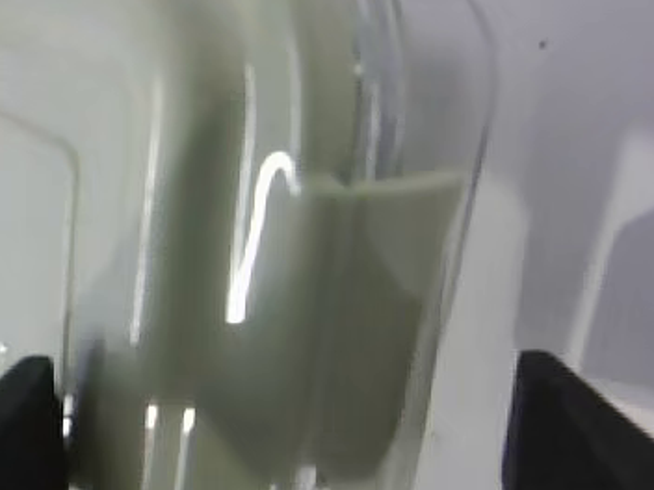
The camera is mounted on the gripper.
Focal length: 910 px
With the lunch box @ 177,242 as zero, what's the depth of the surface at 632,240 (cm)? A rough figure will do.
Approx. 4 cm

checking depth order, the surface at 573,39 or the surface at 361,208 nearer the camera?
The surface at 361,208

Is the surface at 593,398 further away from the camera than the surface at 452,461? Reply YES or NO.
NO

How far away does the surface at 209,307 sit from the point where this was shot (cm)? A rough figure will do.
Approx. 9 cm

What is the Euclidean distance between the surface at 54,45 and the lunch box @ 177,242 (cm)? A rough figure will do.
Approx. 3 cm

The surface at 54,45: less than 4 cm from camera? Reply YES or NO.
NO

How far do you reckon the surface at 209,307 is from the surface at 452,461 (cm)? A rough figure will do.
Approx. 8 cm

